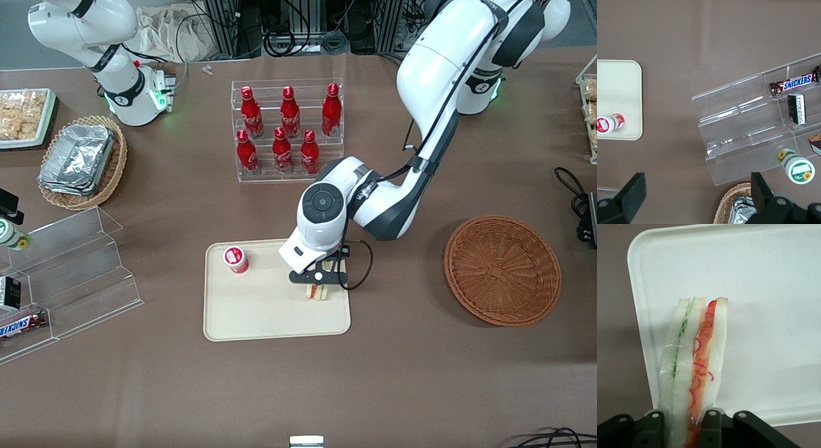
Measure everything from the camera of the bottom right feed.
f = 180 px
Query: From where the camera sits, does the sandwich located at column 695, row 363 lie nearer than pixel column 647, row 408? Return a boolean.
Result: true
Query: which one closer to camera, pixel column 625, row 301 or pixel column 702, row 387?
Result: pixel column 702, row 387
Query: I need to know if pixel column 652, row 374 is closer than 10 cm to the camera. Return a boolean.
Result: false
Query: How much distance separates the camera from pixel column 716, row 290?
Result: 23.2 cm
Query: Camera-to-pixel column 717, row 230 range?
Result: 22.0 cm
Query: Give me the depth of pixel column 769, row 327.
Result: 23.9 cm
